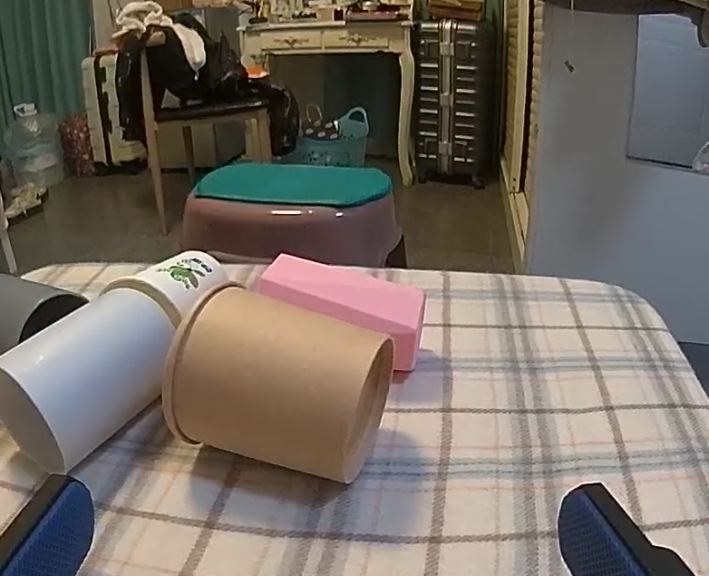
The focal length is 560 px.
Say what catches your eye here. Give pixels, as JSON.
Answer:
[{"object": "pink box", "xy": [348, 307]}]

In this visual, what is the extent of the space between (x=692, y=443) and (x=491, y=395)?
128mm

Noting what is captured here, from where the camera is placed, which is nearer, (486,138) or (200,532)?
(200,532)

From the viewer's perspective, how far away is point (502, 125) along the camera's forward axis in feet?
7.67

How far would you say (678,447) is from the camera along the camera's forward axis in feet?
0.89

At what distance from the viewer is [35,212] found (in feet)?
7.55

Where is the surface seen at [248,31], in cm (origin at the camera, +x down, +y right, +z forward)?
(-113.5, -45.2, 225.2)

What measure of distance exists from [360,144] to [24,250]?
1.35 metres

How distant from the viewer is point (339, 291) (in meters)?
0.33

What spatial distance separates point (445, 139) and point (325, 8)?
788 millimetres

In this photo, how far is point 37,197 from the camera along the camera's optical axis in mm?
2332

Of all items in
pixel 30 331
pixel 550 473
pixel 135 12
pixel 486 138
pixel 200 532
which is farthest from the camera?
pixel 486 138

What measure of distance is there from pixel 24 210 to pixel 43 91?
1.31 meters

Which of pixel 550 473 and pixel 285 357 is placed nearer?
pixel 285 357

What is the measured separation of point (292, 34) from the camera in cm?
222.7

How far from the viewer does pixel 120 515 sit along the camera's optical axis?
0.24 m

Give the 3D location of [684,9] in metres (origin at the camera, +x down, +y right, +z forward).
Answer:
(-0.585, 0.686, 0.910)

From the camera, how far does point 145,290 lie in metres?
0.31
